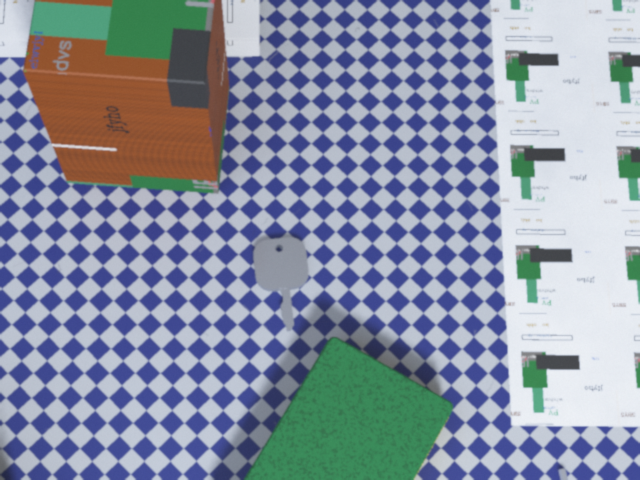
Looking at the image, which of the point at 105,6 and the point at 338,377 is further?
the point at 338,377

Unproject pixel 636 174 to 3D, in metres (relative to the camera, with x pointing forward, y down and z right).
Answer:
(0.706, -0.035, 0.170)

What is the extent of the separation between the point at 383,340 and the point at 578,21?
0.718 feet

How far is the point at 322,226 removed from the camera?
0.69 metres

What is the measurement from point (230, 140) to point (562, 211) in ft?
0.60

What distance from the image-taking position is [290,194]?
697 millimetres

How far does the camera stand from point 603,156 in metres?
0.71

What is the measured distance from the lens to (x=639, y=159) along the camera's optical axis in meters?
0.71

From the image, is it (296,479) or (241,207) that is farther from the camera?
(241,207)

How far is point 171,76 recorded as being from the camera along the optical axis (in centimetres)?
57.8

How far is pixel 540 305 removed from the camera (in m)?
0.68

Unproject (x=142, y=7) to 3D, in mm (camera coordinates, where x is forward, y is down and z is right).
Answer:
(589, -105, -80)

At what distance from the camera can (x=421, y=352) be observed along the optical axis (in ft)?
2.19

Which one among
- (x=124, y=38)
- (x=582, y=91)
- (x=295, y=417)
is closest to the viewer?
(x=124, y=38)

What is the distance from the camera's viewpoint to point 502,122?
0.71 metres

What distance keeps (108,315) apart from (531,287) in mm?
219

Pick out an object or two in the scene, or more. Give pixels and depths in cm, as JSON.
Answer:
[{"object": "box", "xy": [132, 90], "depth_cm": 58.8}]

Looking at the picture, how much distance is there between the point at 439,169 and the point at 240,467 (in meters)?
0.19
